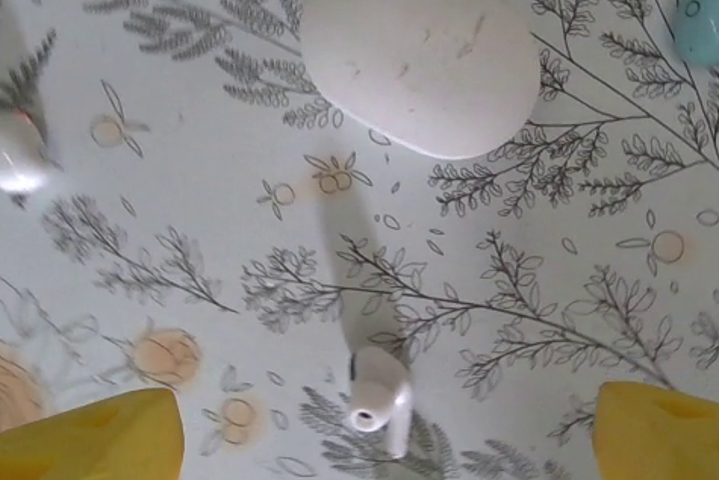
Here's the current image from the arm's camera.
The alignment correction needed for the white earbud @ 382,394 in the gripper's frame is 0.1 centimeters to the left and 3.9 centimeters down.
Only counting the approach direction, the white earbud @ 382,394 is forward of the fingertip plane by 4.5 centimeters.
